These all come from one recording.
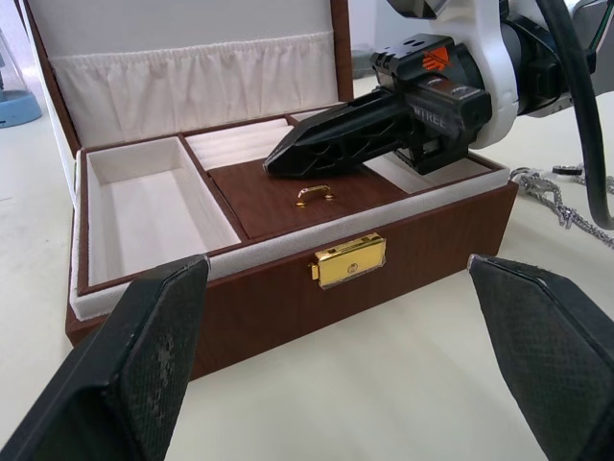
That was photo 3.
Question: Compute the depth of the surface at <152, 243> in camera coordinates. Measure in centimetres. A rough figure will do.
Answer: Approximately 20 centimetres

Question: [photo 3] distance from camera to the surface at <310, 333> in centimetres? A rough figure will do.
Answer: Approximately 19 centimetres

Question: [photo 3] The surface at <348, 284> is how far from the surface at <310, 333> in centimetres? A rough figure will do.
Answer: Approximately 3 centimetres

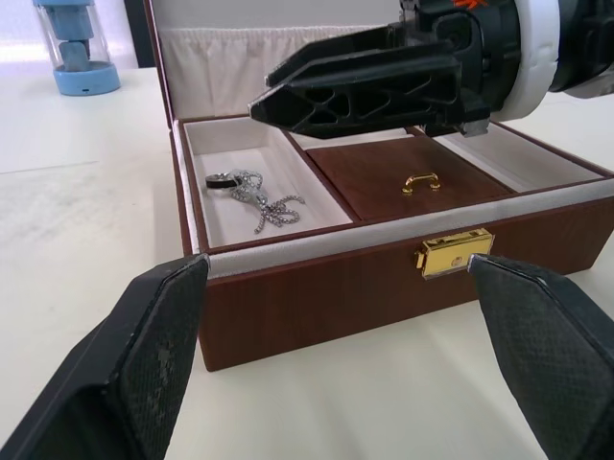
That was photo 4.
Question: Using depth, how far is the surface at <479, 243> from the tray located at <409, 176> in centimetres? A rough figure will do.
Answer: Approximately 5 centimetres

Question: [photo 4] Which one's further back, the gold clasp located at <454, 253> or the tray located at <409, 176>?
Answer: The tray

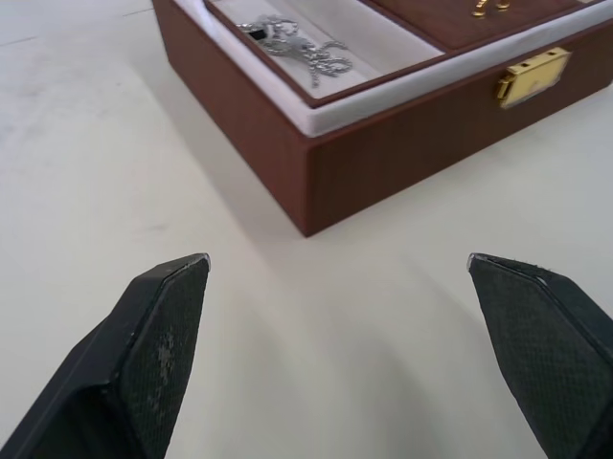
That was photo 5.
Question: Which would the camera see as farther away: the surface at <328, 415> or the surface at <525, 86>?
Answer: The surface at <525, 86>

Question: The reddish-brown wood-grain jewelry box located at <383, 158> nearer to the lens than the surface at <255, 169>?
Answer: Yep

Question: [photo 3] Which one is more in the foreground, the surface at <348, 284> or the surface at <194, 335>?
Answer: The surface at <194, 335>

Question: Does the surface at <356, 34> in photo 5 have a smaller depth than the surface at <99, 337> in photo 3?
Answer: Nope

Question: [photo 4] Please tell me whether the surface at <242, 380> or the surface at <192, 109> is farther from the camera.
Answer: The surface at <192, 109>

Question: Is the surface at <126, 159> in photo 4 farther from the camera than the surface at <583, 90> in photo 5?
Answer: Yep

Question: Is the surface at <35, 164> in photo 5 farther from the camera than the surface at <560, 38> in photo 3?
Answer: Yep

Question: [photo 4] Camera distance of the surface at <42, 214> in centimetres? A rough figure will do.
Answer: Approximately 27 centimetres

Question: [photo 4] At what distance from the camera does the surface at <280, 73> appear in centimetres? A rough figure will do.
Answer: Approximately 16 centimetres

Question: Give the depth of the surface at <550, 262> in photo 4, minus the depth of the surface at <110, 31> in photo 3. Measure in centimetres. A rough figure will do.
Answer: -5 centimetres

